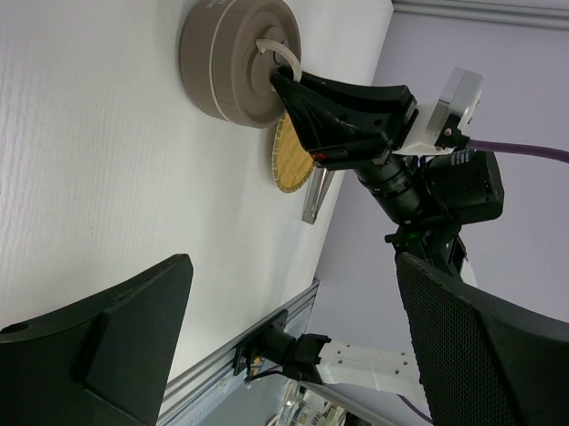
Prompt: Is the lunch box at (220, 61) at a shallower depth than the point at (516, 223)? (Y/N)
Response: Y.

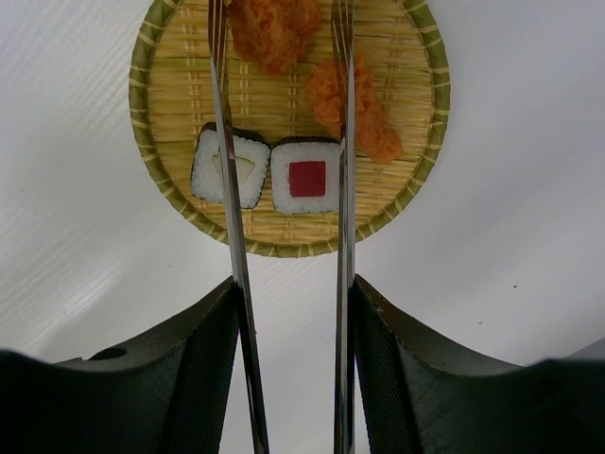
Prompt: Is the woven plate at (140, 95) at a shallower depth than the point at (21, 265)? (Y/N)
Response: Y.

